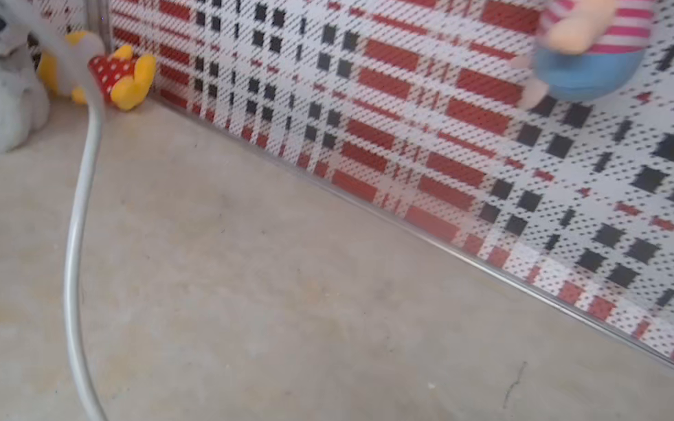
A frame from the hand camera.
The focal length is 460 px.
In this picture, how far from the camera is the point at (534, 140), in cm? Leave out the unit. Answer: 58.0
In this picture, how far from the camera is the yellow toy at (122, 80), in cm? Leave out the unit. Answer: 66.2
In this picture, how far from the camera is the point at (648, 210), in cm? Leave out the unit. Answer: 55.8
In this picture, how far from the camera is the point at (160, 339), in cm? Leave out the unit. Answer: 38.8
In this picture, how far from the camera is the point at (242, 305), in cm? Leave out the unit. Answer: 44.8
